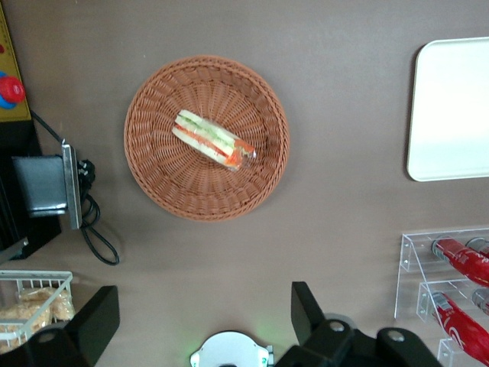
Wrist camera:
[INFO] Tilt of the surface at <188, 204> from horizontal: 51 degrees
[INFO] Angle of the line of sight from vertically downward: 15 degrees
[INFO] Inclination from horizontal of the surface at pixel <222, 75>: 62 degrees
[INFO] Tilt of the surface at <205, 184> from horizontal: 2 degrees
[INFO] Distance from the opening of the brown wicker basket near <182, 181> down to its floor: 0.042 m
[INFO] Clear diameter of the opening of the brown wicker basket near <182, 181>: 0.275 m
